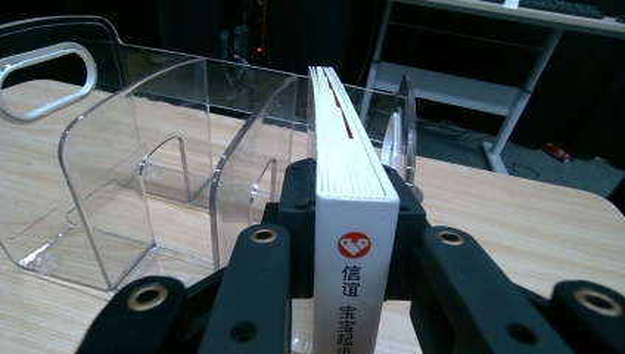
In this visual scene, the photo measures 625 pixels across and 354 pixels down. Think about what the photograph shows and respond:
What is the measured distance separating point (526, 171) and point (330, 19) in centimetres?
128.1

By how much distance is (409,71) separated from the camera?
5.240 ft

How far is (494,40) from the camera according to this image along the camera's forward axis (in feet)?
4.902

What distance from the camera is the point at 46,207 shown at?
0.257 m

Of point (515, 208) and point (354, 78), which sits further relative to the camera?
point (354, 78)

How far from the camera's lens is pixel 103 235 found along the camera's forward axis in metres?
0.191

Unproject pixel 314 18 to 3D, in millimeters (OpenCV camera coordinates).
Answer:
(12, -713, 1438)

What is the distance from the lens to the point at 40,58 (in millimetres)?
204

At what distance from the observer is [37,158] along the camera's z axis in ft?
0.795

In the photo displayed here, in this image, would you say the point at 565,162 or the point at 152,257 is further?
the point at 565,162

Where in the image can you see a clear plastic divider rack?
(146,183)

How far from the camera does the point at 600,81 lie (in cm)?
167.6

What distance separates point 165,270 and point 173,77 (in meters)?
0.139

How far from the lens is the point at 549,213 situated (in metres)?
0.344

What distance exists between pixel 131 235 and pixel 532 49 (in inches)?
70.91

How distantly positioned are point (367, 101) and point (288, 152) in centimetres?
8.0

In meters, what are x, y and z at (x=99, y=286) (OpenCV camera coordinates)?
(-0.147, 0.076, 0.219)

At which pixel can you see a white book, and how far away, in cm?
[353,221], 7.0 cm

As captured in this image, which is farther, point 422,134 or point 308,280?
point 422,134
